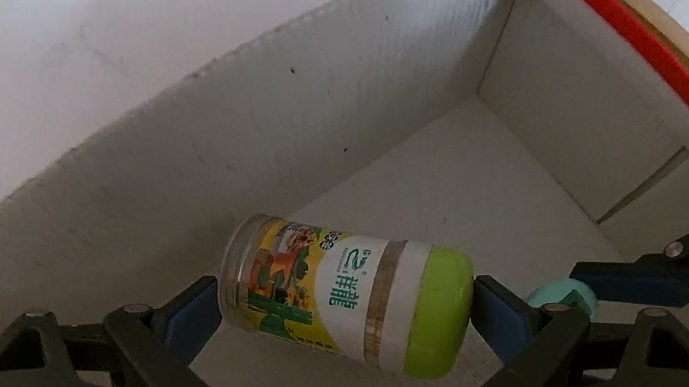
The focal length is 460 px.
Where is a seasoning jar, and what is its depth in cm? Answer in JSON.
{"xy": [346, 294], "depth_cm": 13.1}
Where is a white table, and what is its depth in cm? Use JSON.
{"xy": [48, 13], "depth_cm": 26.7}
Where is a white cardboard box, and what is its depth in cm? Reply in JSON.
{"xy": [205, 145], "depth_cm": 13.3}
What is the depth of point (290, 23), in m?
0.122
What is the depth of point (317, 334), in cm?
13.4
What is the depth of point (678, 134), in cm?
14.1
